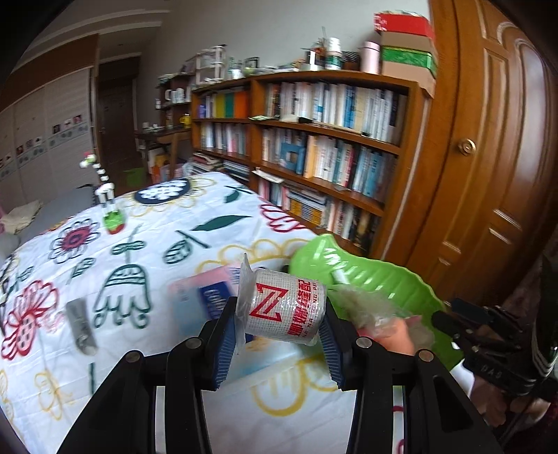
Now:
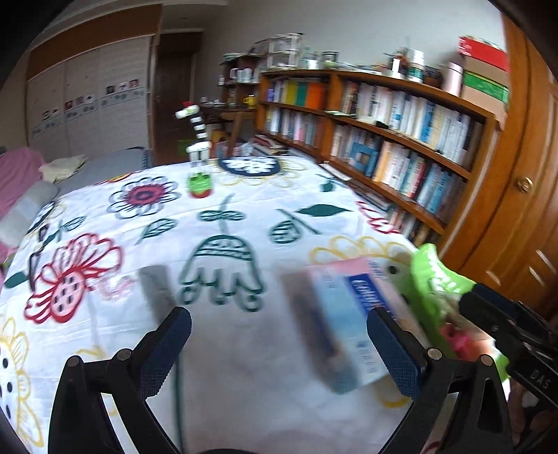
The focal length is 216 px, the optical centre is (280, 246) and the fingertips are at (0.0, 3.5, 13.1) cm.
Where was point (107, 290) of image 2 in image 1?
[48, 324]
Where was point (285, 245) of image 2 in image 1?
[175, 264]
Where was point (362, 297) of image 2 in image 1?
[212, 306]
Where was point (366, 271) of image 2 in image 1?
[225, 279]
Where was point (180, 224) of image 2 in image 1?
[97, 260]
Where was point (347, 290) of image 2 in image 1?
[198, 301]
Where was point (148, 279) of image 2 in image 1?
[70, 311]
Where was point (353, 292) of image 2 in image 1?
[204, 302]
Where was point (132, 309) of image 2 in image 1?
[65, 337]
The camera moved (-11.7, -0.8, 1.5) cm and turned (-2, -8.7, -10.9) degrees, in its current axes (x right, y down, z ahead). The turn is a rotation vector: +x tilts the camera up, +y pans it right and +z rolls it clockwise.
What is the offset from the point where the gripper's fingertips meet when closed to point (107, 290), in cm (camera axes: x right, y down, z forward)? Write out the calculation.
Match in image 1: (48, 324)
Lens distortion: too large to triangulate
Depth: about 19.1 cm
Right of the camera: about -20.6 cm
Down from the camera: about 5.2 cm
Offset = (right, down, depth) - fingertips = (-20.6, 5.2, 19.1) - (0.0, 3.5, 13.1) = (-20.6, 1.7, 6.0) cm
Would the fingertips close on that exact spot? no
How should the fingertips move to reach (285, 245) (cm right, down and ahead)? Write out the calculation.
Match in image 1: (175, 264)
Lens distortion: too large to triangulate
Depth: about 29.4 cm
Right of the camera = (x - centre x) * depth / focal length = (285 - 280) * 29.4 / 216 = 0.7 cm
Down from the camera = (y - centre y) * depth / focal length = (245 - 246) * 29.4 / 216 = -0.1 cm
Offset = (right, down, depth) - fingertips = (0.7, -0.1, 29.4) - (0.0, 3.5, 13.1) = (0.7, -3.6, 16.3) cm
Would the fingertips close on that exact spot? no
